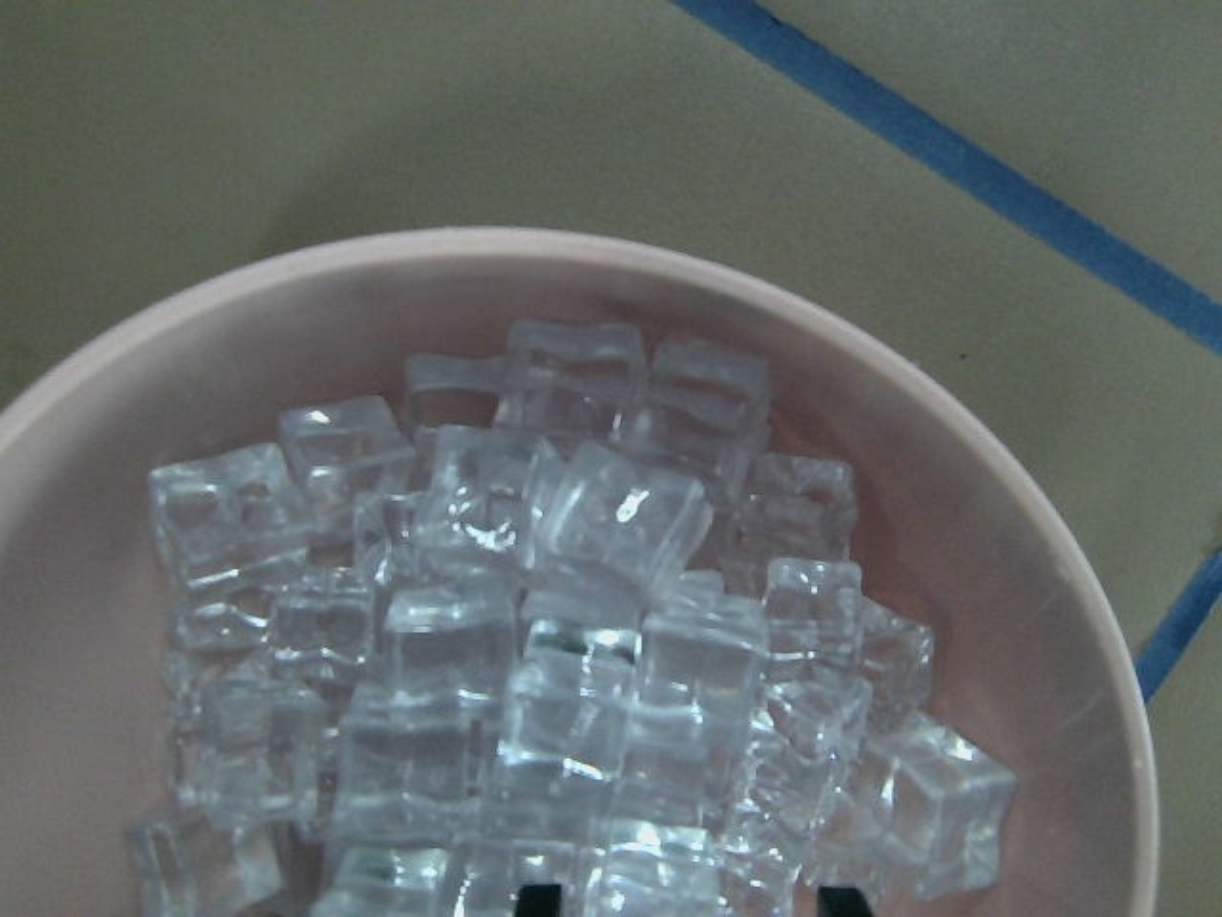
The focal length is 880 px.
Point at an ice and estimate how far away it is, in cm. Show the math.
Pixel: (231, 516)
Edges: (157, 538), (304, 504)
Span in the image = √((304 - 157)² + (538 - 504)²) = 151 px
Actual span ≈ 2.7 cm
Distance from the camera = focal length × actual span / span in the image = 880 × 2.7 / 151 = 15.7 cm
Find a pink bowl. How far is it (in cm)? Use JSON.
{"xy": [961, 545], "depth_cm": 15.0}
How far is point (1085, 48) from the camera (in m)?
0.207
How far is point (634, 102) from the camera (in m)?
0.208
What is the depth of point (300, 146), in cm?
20.8
